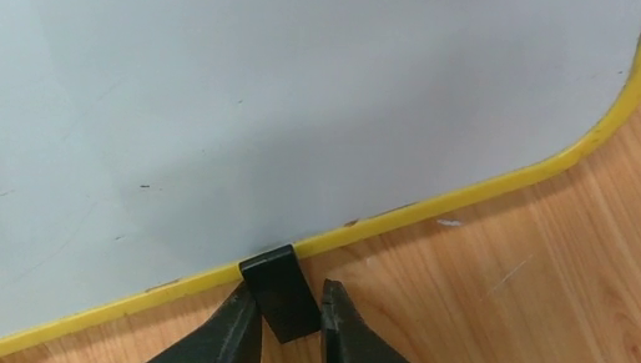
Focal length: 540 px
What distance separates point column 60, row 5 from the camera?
I'd say 0.080 metres.

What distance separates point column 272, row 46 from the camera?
I'd say 0.093 metres.

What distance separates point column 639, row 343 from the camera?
I'd say 0.150 metres.

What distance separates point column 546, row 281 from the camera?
I'd say 0.153 metres.

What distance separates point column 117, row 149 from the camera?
I'd say 0.100 metres.

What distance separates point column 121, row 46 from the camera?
I'd say 0.087 metres.

